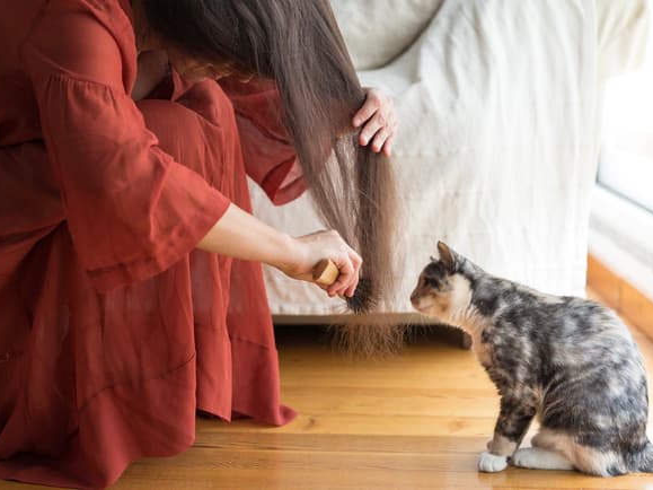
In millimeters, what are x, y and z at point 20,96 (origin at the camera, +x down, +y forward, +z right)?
(-184, 1288, -378)

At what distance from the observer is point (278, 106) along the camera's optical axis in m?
1.42

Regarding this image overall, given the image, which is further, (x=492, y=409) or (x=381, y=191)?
(x=492, y=409)

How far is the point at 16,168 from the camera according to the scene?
1.30 m

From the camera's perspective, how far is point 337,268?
122 cm

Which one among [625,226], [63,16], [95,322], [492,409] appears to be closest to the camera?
[63,16]

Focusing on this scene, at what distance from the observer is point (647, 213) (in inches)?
90.8

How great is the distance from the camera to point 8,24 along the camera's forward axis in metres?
1.23

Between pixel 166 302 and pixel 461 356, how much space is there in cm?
73

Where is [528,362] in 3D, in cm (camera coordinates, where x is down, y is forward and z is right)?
(17, 143, 28)

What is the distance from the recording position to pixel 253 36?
3.69 ft

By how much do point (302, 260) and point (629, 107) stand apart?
1209 mm

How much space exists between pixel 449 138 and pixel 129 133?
2.44ft

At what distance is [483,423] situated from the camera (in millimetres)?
1624

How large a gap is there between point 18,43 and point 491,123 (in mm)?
818

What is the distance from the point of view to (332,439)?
156 centimetres

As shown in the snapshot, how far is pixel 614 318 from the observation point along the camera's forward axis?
145 cm

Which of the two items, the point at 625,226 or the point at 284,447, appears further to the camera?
the point at 625,226

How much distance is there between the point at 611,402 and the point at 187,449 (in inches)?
24.2

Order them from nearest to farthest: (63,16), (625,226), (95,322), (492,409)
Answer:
(63,16)
(95,322)
(492,409)
(625,226)

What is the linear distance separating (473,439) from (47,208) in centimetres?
71

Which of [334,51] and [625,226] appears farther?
[625,226]

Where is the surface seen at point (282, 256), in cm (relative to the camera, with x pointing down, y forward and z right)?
(1, 119, -5)
